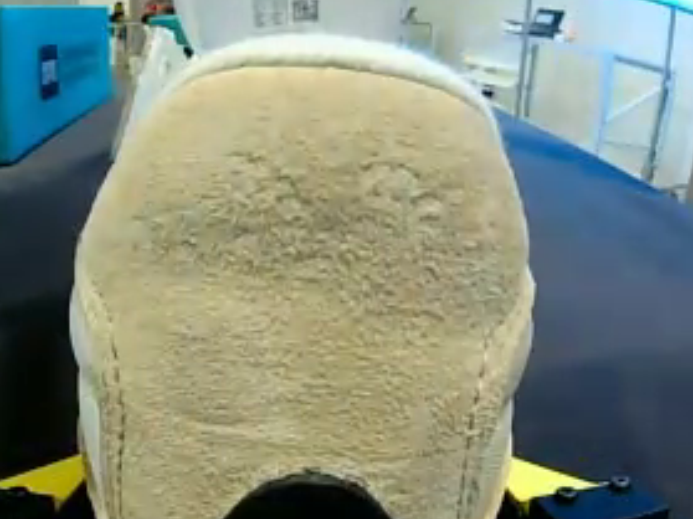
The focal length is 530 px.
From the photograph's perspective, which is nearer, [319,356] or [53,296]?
[319,356]

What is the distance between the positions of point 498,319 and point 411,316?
15 millimetres

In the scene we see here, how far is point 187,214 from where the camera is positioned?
7.2 cm

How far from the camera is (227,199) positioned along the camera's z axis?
72 millimetres

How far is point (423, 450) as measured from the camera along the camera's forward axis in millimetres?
78

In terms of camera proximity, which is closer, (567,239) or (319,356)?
(319,356)

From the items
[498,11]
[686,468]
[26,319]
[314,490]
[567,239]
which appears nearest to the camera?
[314,490]

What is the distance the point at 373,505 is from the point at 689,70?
3.63 metres

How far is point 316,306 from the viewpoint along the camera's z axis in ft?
0.25

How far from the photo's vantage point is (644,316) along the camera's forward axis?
0.25 meters

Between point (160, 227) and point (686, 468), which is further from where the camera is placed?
point (686, 468)

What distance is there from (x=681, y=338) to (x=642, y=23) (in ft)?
11.43

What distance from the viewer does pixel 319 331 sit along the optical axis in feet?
0.25

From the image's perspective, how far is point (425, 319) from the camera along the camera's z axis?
0.255ft

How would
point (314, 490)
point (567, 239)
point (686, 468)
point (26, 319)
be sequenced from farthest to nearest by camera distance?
point (567, 239), point (26, 319), point (686, 468), point (314, 490)

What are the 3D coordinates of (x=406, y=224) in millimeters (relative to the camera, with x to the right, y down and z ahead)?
(9, -5, 75)

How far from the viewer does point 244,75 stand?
0.233 ft

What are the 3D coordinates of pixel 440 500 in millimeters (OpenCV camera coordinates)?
(16, 39, 78)

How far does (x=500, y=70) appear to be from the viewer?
11.545 feet

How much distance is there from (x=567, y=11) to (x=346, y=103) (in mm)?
4155

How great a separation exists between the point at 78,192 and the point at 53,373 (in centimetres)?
20.7

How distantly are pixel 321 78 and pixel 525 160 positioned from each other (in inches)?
20.01

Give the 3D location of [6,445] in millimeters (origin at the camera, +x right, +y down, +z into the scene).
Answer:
(-106, 60, 133)
